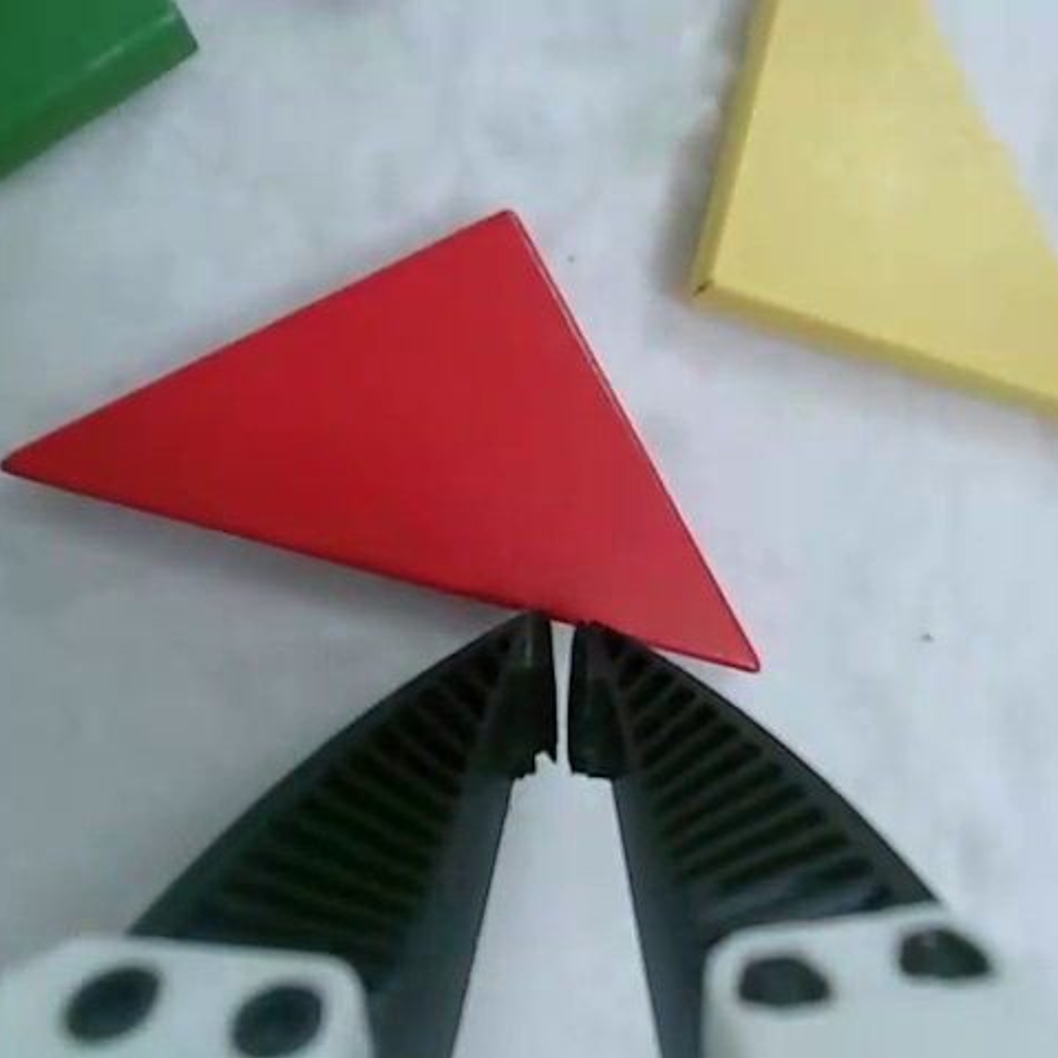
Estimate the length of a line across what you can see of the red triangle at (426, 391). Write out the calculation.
Real span ≈ 4.6 cm
Edge pixels: (378, 572), (471, 224)
Span in pixels = √((471 - 378)² + (572 - 224)²) = 360 px
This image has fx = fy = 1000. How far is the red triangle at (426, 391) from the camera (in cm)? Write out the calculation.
Distance = focal length · real span / span in pixels = 1000 · 4.6 / 360 = 12.8 cm
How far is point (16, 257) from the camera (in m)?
0.127
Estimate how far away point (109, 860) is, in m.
0.127
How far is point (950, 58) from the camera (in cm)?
14.1
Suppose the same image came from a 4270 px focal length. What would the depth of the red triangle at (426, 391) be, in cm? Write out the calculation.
Distance = focal length · real span / span in pixels = 4270 · 4.6 / 360 = 54.6 cm
